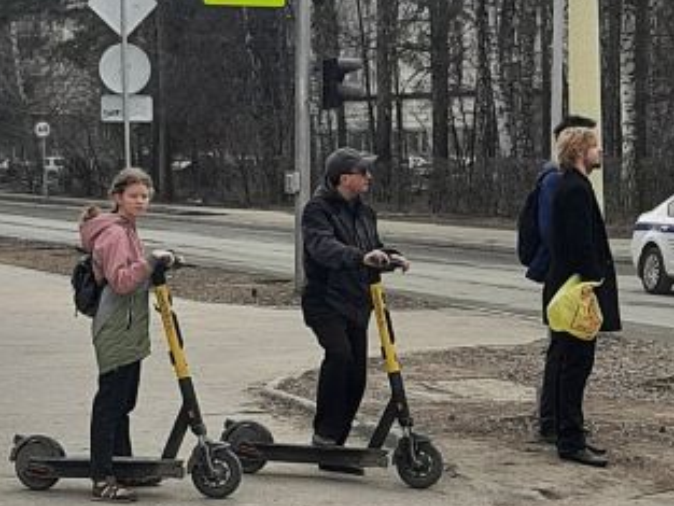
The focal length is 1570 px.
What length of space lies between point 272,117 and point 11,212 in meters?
11.3

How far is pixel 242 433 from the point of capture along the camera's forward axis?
27.2 ft

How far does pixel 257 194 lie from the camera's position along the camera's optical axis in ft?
184

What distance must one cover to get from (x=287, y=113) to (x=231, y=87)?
7.09 ft

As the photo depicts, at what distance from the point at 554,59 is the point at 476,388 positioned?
247cm

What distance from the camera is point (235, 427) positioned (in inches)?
327

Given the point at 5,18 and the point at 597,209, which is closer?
the point at 597,209

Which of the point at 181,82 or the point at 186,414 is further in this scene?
the point at 181,82

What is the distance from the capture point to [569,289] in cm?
858

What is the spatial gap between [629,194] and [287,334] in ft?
76.5

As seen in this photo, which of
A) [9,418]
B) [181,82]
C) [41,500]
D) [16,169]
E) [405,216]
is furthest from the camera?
[16,169]

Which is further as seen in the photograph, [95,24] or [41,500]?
[95,24]

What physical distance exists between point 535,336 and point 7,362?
16.8 feet

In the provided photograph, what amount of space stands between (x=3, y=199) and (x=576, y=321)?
53.0 metres

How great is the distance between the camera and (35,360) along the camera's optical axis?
12906 millimetres

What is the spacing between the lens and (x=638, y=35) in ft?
126

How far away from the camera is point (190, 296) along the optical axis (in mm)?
19723

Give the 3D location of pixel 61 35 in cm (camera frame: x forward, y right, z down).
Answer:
(6571, -1144, -903)

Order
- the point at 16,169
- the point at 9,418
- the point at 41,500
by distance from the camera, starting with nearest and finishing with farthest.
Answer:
the point at 41,500, the point at 9,418, the point at 16,169

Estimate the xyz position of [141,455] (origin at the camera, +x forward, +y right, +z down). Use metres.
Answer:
(8.73, -1.09, 1.12)

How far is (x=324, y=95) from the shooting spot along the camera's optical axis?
17201mm

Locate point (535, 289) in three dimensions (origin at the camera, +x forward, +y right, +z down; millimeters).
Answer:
(21400, 2714, 501)

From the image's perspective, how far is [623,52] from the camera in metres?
39.9
